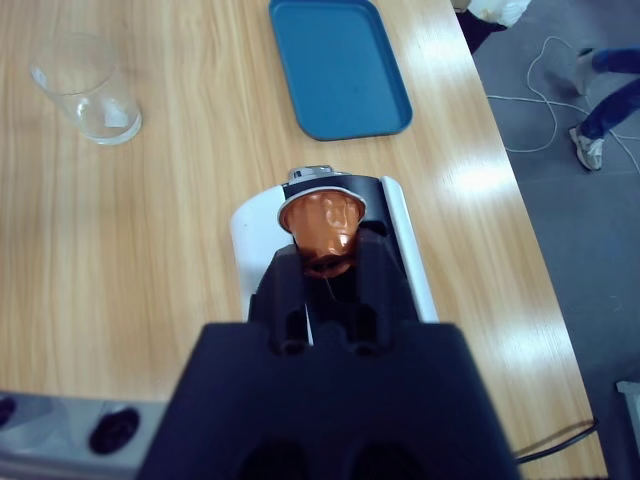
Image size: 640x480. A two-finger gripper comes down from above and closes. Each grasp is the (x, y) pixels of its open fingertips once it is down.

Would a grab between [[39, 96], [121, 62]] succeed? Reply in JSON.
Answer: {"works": true}

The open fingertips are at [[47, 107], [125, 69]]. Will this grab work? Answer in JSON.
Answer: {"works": true}

